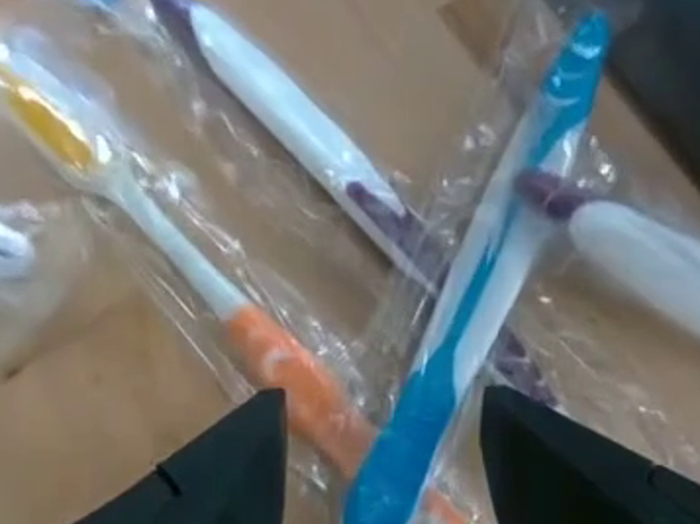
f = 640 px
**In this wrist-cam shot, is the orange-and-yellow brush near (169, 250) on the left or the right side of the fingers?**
left

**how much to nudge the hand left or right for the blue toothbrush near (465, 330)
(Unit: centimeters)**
1.3 centimeters to the right

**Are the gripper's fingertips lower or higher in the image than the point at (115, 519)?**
higher

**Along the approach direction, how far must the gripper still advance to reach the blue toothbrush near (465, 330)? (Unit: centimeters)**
1.3 centimeters

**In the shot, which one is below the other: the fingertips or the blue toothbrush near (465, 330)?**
the fingertips

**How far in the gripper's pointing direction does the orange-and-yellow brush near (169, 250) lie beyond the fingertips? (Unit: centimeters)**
2.6 centimeters

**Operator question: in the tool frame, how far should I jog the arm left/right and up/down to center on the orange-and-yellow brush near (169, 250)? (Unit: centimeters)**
4.4 centimeters to the left, 2.3 centimeters up

